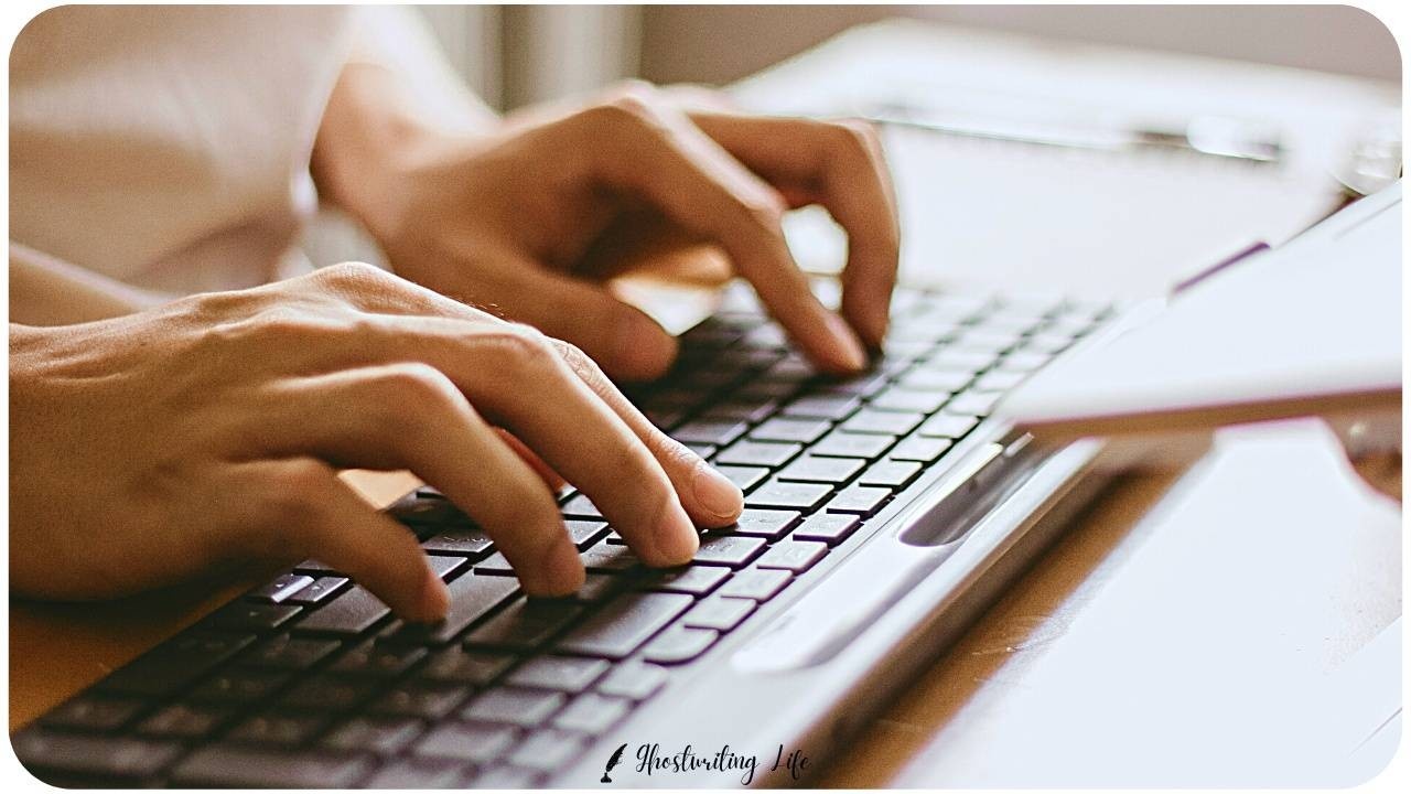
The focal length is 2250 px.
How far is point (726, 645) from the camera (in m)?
0.452
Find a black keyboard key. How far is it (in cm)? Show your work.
Location: (268, 769)
Opposite edges: (174, 769), (367, 770)
Size in the image = √((367 - 174)² + (770 - 769)²) = 193 px
Actual size ≈ 3.6 cm
Depth = focal length · actual size / size in the image = 2250 · 3.6 / 193 = 42.0 cm
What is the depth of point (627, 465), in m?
0.495
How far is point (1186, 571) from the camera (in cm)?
53.8
